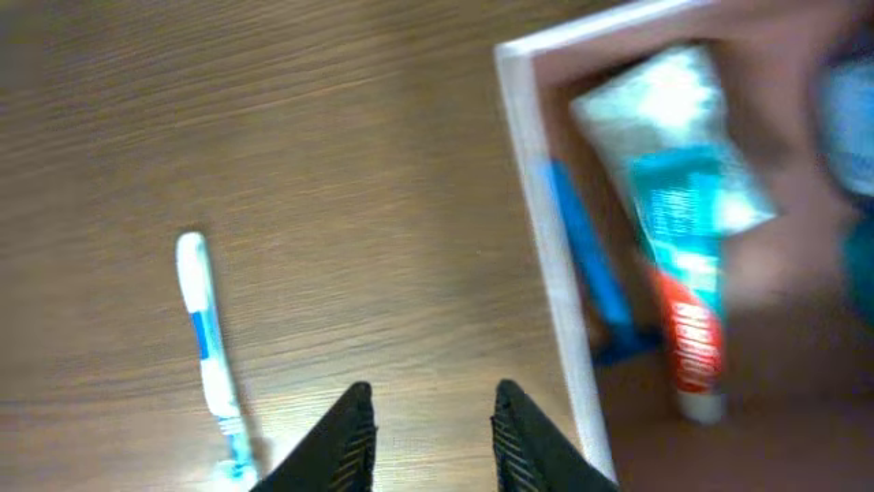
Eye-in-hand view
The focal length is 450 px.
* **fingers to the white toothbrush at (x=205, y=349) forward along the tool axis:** 15.8 centimeters
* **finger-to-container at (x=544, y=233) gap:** 16.6 centimeters
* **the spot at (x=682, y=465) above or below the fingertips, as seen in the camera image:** below
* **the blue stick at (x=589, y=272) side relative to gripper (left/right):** right
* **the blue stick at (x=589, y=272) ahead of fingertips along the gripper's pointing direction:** 14.1 centimeters
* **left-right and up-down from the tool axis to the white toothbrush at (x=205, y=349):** 15.2 centimeters to the left, 11.5 centimeters down
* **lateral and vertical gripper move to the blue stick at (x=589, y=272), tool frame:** 8.3 centimeters to the right, 4.7 centimeters down
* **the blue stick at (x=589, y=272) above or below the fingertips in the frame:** above
